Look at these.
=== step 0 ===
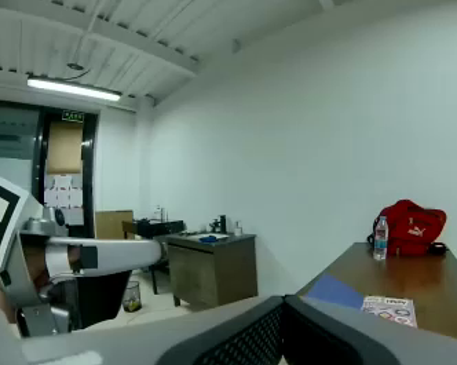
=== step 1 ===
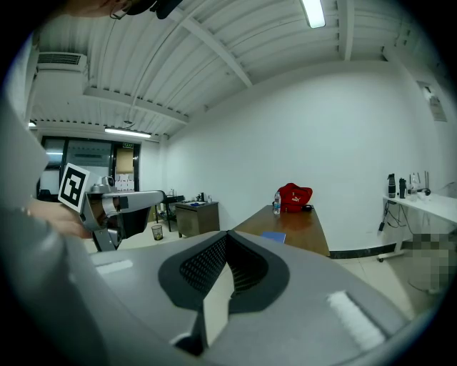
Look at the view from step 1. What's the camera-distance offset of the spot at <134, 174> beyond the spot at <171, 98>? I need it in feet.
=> 4.0 ft
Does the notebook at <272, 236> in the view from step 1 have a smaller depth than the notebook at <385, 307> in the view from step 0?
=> no
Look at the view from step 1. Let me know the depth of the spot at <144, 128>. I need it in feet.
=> 9.1 ft
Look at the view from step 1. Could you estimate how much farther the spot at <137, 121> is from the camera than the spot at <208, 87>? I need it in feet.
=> 2.3 ft
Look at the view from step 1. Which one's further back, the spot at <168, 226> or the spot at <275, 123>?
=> the spot at <168, 226>
